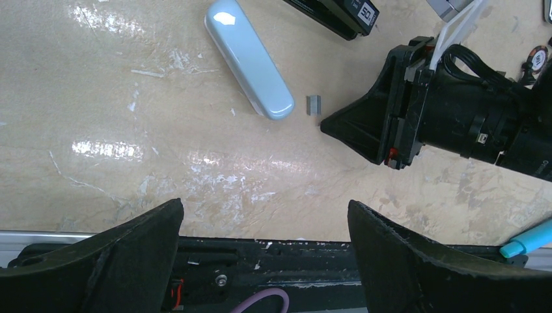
please estimate depth for point <124, 157>
25.6 centimetres

How far is point <441, 168> from me, looking through this camera?
40.7 centimetres

How far would I have to move to get from point <441, 168> to point <150, 282> in a straight line?
41.6 centimetres

Tell me how far into the scene point <142, 115> sits, measured from the camera.
25.0 centimetres

What margin of depth does point <191, 120> have over point <150, 282>?
15.8 centimetres

Give me the depth of point <150, 216>.
11.2 centimetres

If I drew a straight line from point <150, 216> to point <191, 120>, how long would it be?
16.8 centimetres

what depth is point <209, 225> at
31.0 centimetres

